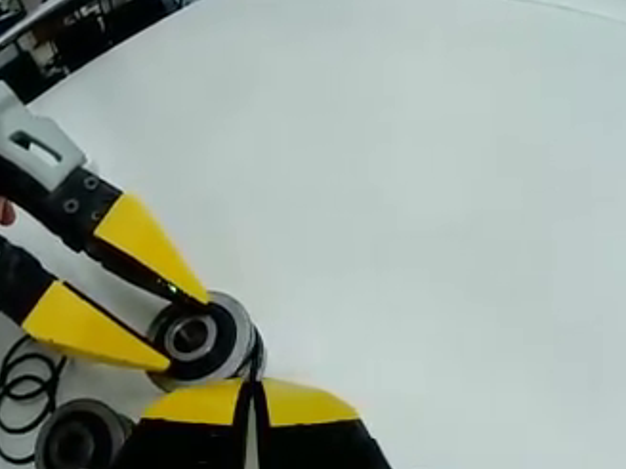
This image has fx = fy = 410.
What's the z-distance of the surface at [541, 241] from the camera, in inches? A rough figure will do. approx. 6 in
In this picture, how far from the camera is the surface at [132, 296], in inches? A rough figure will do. approx. 7 in
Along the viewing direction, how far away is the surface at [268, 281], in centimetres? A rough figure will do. approx. 17 cm
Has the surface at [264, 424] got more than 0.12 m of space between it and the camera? no
